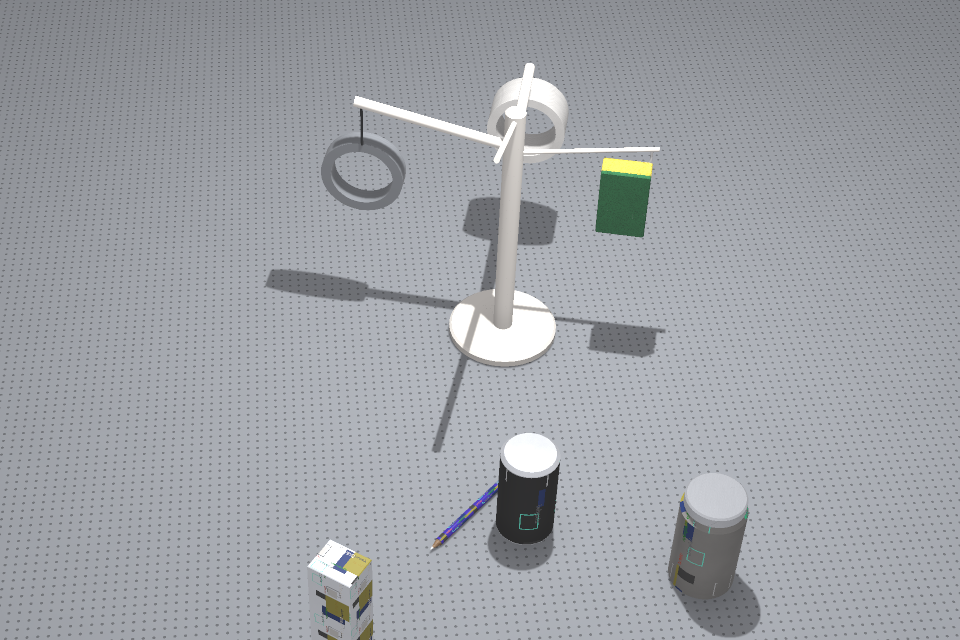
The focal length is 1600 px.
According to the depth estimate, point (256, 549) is 179 cm from the camera.
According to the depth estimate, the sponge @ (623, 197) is 185 cm from the camera.
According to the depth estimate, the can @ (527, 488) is 174 cm from the camera.
